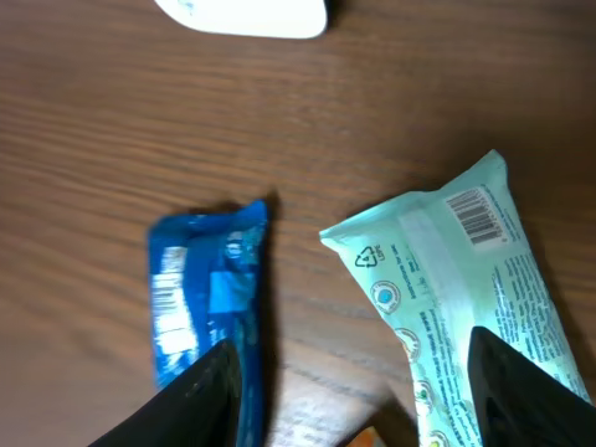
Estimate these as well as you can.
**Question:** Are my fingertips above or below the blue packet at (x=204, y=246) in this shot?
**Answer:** The fingertips appear below the blue packet at (x=204, y=246) in the shot.

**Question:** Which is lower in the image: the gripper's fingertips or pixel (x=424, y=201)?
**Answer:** In the image, the gripper's fingertips appear lower than pixel (x=424, y=201).

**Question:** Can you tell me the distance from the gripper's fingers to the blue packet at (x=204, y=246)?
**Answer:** About 4.4 inches straight-line.

